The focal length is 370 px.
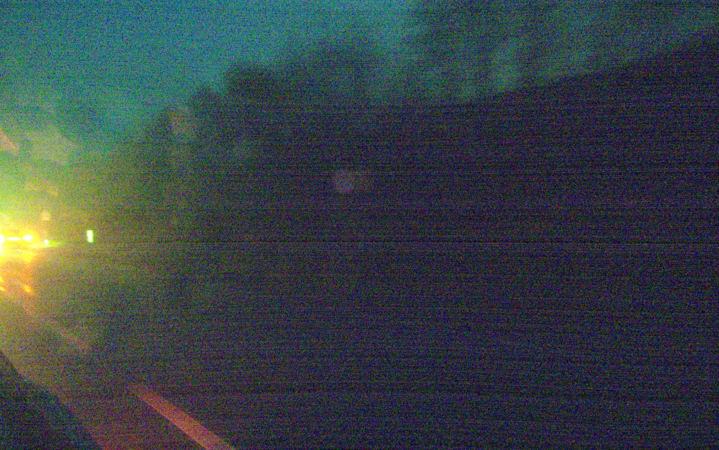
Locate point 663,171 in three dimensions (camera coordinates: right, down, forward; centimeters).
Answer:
(724, -118, 873)

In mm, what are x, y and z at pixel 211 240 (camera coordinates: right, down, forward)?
(-7544, 870, 19812)

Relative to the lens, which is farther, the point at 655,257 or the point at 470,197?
the point at 470,197

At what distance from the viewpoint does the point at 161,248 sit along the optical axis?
72.8 feet

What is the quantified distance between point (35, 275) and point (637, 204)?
18.6 meters

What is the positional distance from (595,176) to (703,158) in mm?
2013

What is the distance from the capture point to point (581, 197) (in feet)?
31.5

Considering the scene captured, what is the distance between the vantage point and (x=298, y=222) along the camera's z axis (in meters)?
16.4

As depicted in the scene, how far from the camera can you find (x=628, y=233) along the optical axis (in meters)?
7.86

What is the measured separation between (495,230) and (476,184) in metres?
2.46

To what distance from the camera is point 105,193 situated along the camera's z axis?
149ft

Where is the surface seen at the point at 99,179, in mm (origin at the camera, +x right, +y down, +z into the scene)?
(-35516, -6051, 52233)

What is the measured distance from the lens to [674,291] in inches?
254

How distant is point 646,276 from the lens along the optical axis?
6963 millimetres

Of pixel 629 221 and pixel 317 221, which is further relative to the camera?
pixel 317 221

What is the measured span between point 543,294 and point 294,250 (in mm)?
8911

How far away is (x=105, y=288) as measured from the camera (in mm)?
10081

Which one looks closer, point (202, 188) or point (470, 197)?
point (470, 197)

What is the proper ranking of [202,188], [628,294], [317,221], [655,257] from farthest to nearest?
1. [202,188]
2. [317,221]
3. [655,257]
4. [628,294]

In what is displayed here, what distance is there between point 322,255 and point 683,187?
965 cm

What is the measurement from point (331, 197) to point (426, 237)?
5.16 meters

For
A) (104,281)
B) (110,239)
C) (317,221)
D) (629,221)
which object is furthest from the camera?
(110,239)

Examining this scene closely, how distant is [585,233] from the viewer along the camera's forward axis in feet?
27.4
